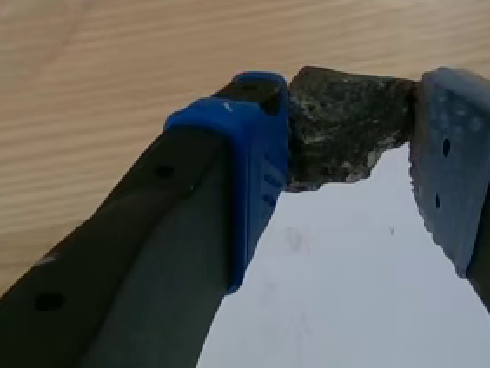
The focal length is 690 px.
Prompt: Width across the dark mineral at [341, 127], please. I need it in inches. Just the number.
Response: 0.9

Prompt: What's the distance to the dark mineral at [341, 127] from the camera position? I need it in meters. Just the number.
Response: 0.132

